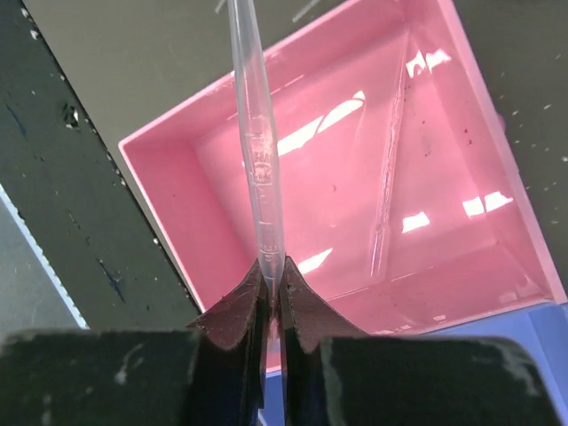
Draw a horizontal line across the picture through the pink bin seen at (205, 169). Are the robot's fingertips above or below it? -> below
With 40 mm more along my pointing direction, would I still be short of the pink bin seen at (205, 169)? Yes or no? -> yes
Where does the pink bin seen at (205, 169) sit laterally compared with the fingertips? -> left: 52 mm
